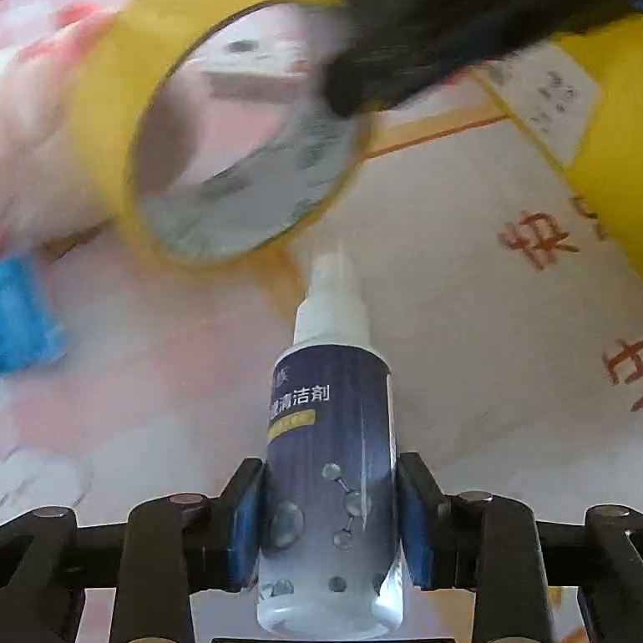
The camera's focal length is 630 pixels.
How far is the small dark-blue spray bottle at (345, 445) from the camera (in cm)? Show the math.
Actual span ≈ 2.7 cm
Opposite edges: (266, 449), (395, 444)
Apparent span = √((395 - 266)² + (449 - 444)²) = 129 px
Distance from the camera = focal length × actual span / apparent span = 630 × 2.7 / 129 = 13.2 cm
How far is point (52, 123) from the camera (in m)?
0.17
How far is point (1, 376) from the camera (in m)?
0.19
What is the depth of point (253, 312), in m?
0.21
